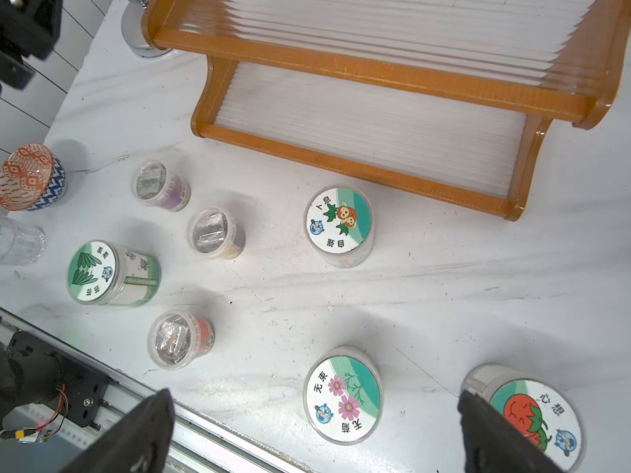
L/R of the green-lidded jar seen at (114, 275) w.r.t. gripper	Left
jaw tips to the green-lidded jar seen at (114, 275) forward along the approach axis	27.6 centimeters
